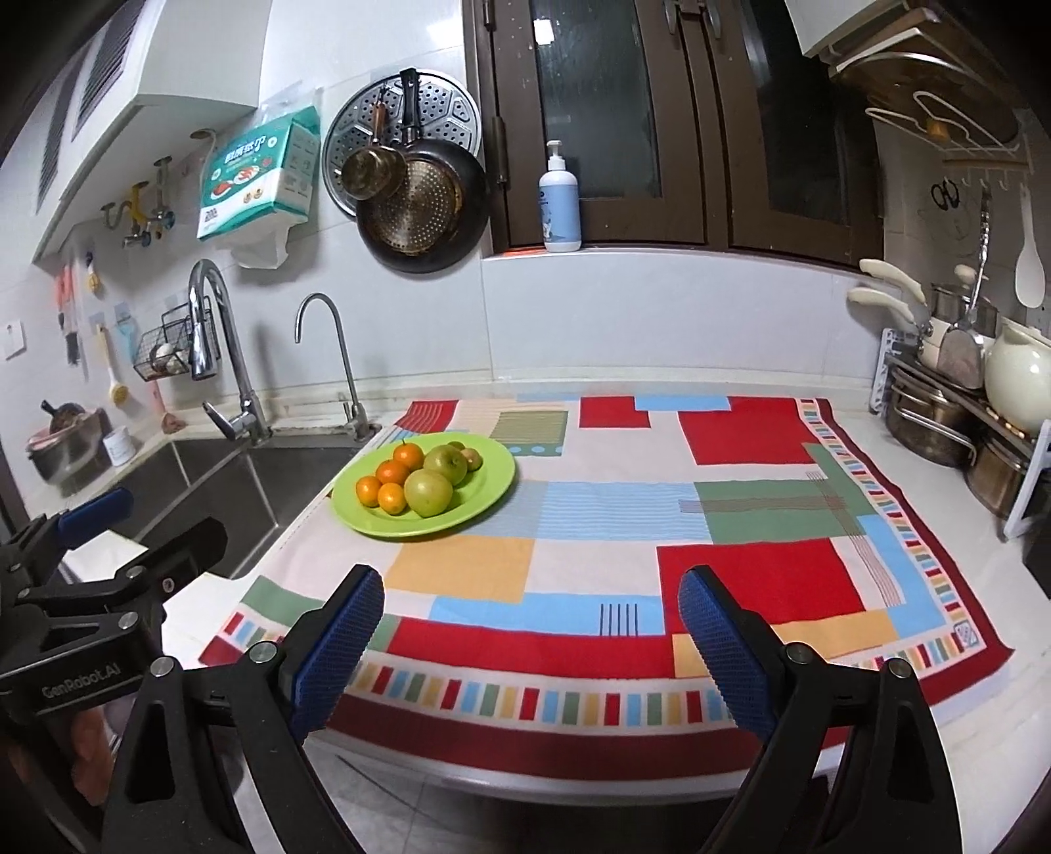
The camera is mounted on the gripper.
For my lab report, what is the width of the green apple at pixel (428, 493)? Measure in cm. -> 5.0
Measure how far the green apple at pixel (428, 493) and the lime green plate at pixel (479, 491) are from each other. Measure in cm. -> 6.7
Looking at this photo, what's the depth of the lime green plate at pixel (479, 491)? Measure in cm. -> 44.2
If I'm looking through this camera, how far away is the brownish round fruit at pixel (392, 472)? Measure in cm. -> 44.6
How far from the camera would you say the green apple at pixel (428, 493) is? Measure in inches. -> 15.5
